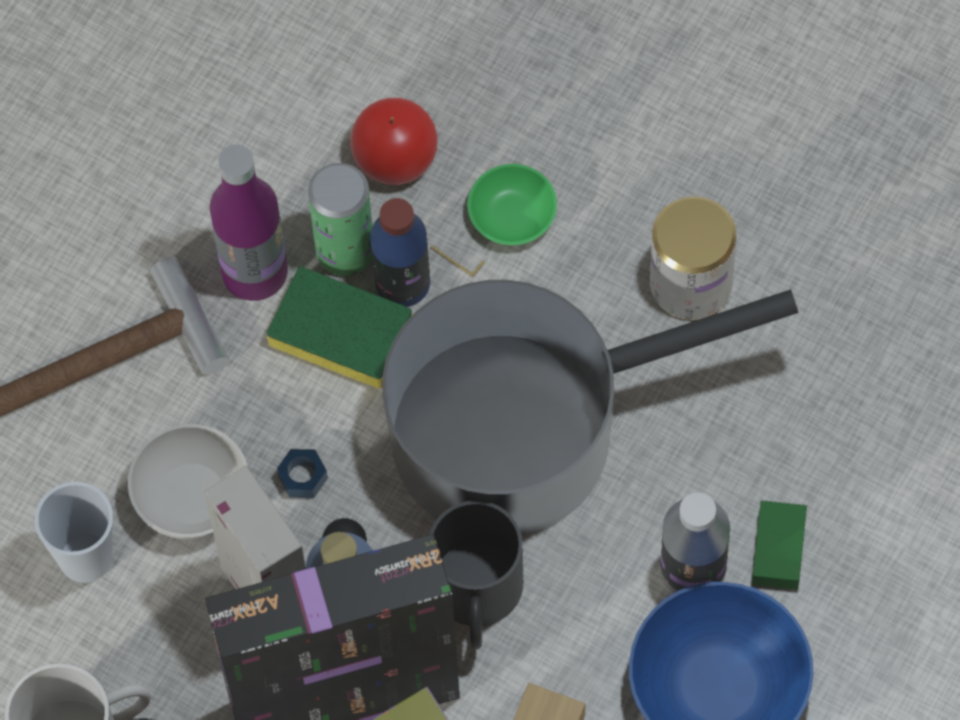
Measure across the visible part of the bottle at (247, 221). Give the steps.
True size ≈ 5.8 cm
Edges: (213, 228), (279, 216)
Size in the image = √((279 - 213)² + (228 - 216)²) = 67 px
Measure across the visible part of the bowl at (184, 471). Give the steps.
True size ≈ 10.1 cm
Edges: (157, 530), (206, 426)
Size in the image = √((206 - 157)² + (530 - 426)²) = 115 px
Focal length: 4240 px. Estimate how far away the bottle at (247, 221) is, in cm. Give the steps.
Distance from the camera = focal length · true size / size in the image = 4240 · 5.8 / 67 = 367.0 cm
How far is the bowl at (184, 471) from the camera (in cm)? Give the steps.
Distance from the camera = focal length · true size / size in the image = 4240 · 10.1 / 115 = 372.4 cm
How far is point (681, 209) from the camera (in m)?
3.709
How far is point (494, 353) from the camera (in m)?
3.775
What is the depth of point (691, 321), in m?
3.787
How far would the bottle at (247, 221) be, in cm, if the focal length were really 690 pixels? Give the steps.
Distance from the camera = focal length · true size / size in the image = 690 · 5.8 / 67 = 59.7 cm
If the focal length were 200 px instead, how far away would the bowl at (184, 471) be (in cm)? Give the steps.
Distance from the camera = focal length · true size / size in the image = 200 · 10.1 / 115 = 17.6 cm
